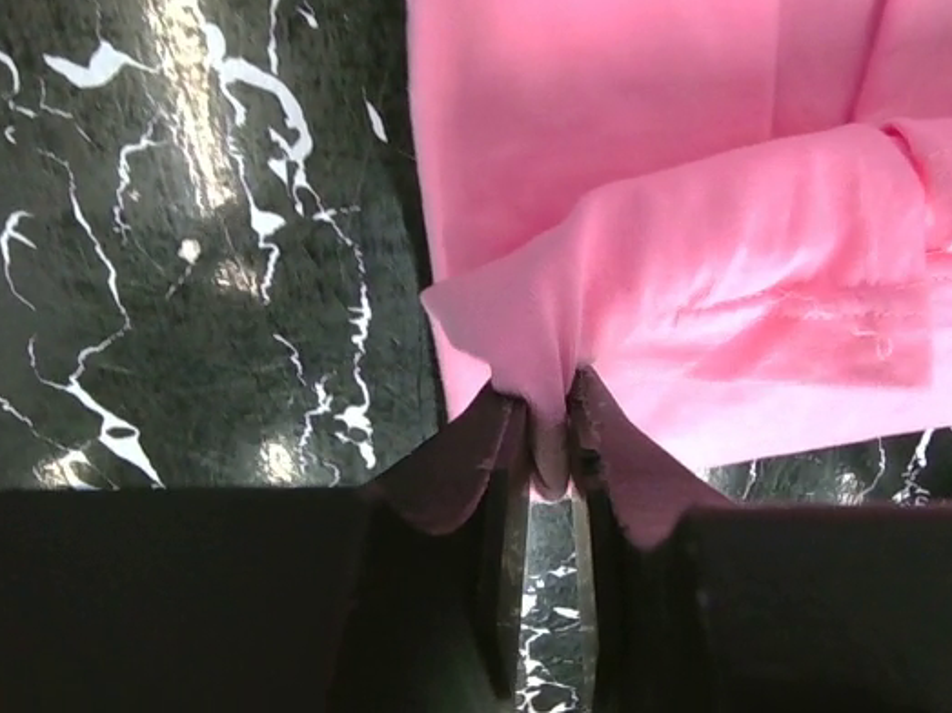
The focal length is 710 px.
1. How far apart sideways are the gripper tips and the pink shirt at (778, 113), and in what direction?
Right 5.9 centimetres
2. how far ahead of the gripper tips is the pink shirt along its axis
7.5 centimetres
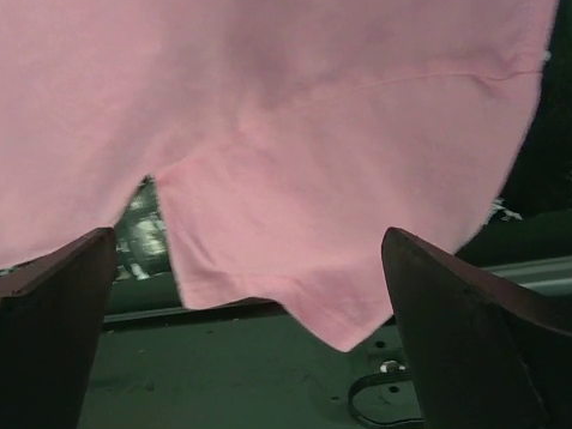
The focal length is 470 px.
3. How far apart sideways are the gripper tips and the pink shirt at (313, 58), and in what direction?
Right 3.3 centimetres
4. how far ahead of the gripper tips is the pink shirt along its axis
11.8 centimetres
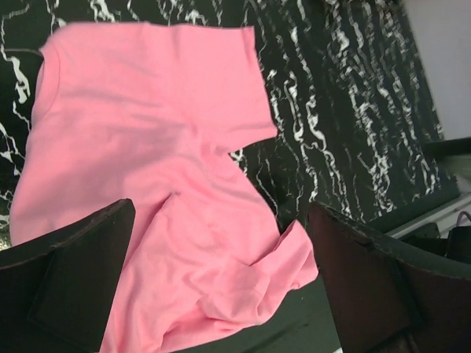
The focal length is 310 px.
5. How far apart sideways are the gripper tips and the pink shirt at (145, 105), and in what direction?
Left 10.2 centimetres
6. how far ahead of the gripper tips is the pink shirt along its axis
23.6 centimetres
